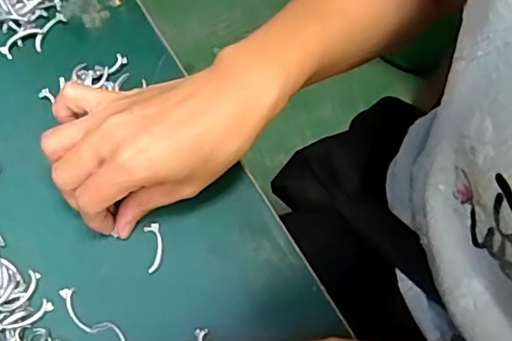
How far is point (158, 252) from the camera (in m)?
0.325
